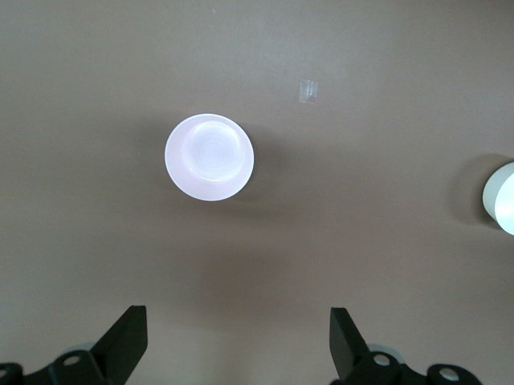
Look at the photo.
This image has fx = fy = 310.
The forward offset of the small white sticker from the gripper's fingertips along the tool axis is 11.3 in.
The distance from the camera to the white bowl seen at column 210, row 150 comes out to 18.2 in.
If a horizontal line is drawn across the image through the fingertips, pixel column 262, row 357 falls below it.
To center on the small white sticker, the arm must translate right.
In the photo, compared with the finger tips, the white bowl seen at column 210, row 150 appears higher.
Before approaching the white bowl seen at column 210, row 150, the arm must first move 2.5 in to the left and 4.1 in up.
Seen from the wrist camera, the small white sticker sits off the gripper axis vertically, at 7.5 in up.
